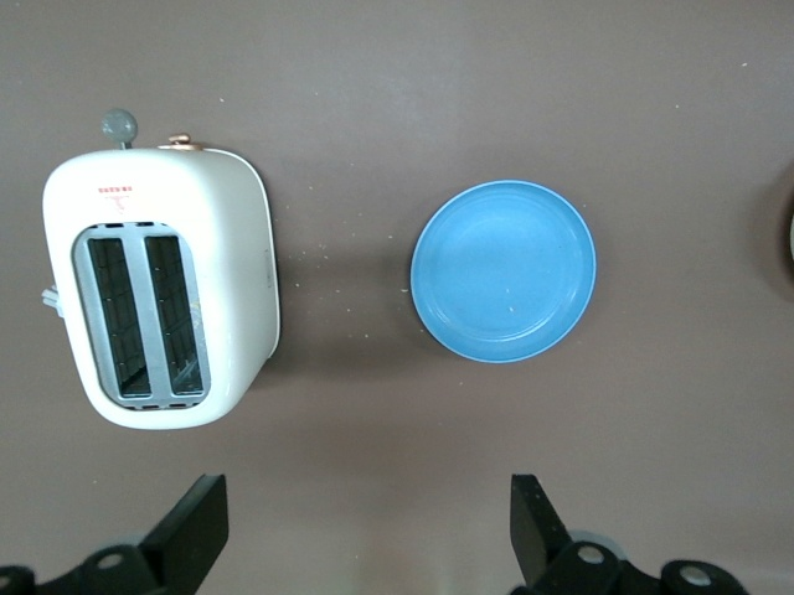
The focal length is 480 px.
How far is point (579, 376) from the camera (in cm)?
57.2
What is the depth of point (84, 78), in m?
0.462
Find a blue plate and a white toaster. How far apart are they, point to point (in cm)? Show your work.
Blue plate: pixel (504, 269), depth ≈ 52.9 cm
White toaster: pixel (161, 291), depth ≈ 37.5 cm
Gap in the image plane ≈ 30.2 cm
Depth gap = 52.9 − 37.5 = 15.4 cm
Straight-line distance = √(gap in the image plane² + depth gap²) = √(30.2² + 15.4²) = 33.9 cm
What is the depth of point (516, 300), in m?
0.538
